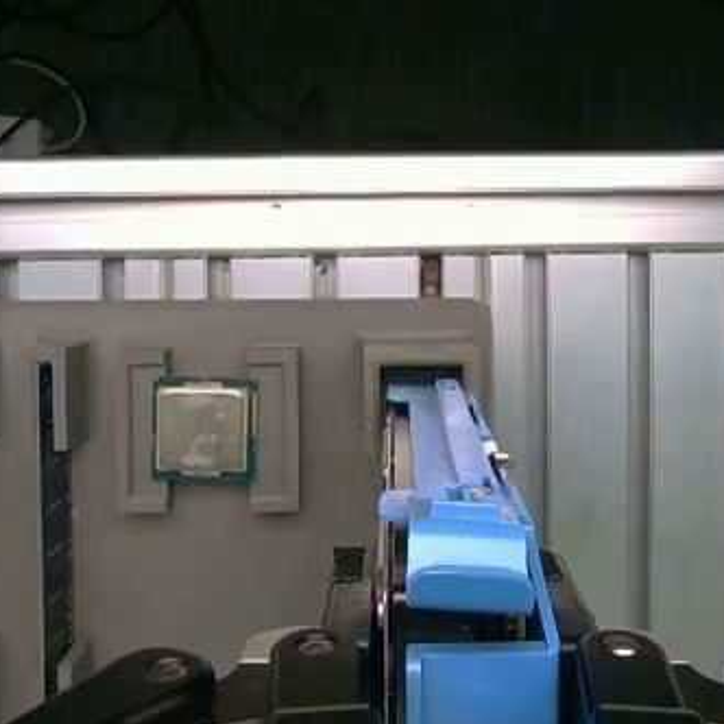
- Suppose the lens is sharp at the distance of the disk. Is the processor blurry from being in front of the focus or behind the focus?
- Behind the focus.
- Where, right or left, would the processor be in a left-right mirrored copy of the picture?
- Right.
- A rangefinder aimed at the disk accidentally measured the processor instead. Is the resulting reading for the disk too low or too high?
- Too high.
- Which sits closer to the frame's left border: the processor or the disk?
- The processor.
- Could the gripper sweep through the whole left half of the photo and hit the part of the grey tray at <208, 589>?
- Yes.
